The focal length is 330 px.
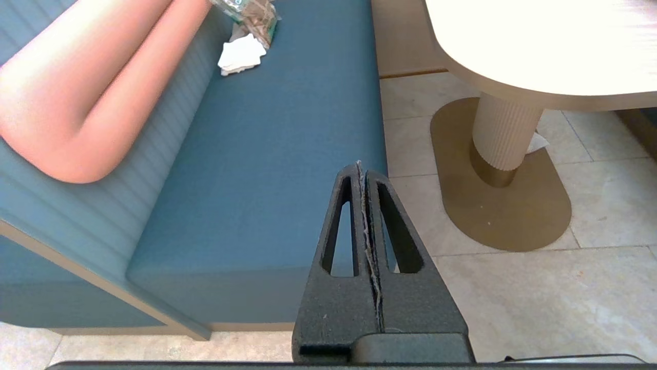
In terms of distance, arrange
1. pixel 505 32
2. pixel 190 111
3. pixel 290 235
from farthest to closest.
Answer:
pixel 190 111, pixel 290 235, pixel 505 32

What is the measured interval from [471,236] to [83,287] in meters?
1.025

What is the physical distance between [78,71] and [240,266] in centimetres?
46.1

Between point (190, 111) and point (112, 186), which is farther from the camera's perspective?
point (190, 111)

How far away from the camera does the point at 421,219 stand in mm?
1098

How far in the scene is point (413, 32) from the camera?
4.813 ft

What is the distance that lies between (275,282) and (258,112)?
47.6 cm

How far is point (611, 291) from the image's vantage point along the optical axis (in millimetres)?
862

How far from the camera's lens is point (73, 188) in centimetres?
62.2

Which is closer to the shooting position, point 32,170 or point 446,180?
point 32,170

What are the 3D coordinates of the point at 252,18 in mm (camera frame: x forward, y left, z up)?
(1123, 256, 579)

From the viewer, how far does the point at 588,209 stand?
1.014 meters

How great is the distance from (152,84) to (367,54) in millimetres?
603

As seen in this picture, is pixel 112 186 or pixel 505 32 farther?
pixel 112 186

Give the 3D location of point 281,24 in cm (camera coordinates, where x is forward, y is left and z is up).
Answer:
(122.2, 17.5, 60.7)

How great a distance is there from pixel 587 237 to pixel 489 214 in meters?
0.265

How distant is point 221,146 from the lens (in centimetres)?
86.6

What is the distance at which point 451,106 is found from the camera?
1402mm

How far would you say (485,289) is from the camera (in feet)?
3.044

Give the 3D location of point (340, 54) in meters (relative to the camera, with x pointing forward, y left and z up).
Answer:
(1.027, -0.037, 0.417)

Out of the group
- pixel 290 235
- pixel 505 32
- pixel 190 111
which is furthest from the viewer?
pixel 190 111

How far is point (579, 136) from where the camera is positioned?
1.191m

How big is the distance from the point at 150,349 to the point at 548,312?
111.8 centimetres
